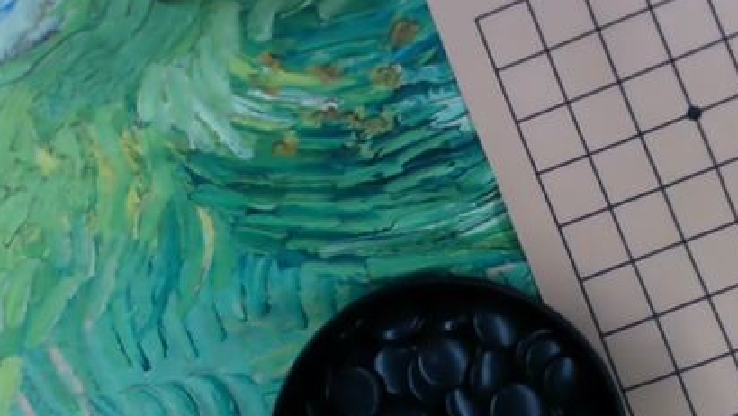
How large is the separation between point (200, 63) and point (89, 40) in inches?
2.05

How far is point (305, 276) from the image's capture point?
34.6cm

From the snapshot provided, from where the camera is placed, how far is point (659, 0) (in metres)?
0.33

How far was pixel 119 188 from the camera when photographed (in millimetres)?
367

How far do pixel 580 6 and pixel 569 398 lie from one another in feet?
0.54

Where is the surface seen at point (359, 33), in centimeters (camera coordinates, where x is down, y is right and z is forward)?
(-7.4, -0.4, 35.6)

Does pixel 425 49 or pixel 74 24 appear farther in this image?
pixel 74 24

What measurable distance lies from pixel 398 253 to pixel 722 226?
0.436 feet

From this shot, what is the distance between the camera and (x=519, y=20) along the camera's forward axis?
0.34 meters

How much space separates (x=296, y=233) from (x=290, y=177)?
0.078 ft

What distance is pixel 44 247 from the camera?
0.37 meters

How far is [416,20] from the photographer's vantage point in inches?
13.85

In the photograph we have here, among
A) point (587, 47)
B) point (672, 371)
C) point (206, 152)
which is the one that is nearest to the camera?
point (672, 371)

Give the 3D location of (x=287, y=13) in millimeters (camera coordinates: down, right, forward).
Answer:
(-83, -35, 363)

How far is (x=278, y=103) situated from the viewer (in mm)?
360

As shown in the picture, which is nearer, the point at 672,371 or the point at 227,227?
the point at 672,371

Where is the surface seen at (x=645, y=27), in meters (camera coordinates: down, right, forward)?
(-0.075, 0.114, 0.334)

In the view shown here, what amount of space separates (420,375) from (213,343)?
10.0 cm

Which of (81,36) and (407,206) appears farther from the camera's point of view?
(81,36)

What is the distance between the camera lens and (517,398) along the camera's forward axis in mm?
289

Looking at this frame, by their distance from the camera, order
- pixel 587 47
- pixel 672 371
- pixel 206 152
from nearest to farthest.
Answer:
pixel 672 371, pixel 587 47, pixel 206 152

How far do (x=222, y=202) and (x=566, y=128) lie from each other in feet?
0.49

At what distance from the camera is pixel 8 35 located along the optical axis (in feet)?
1.26
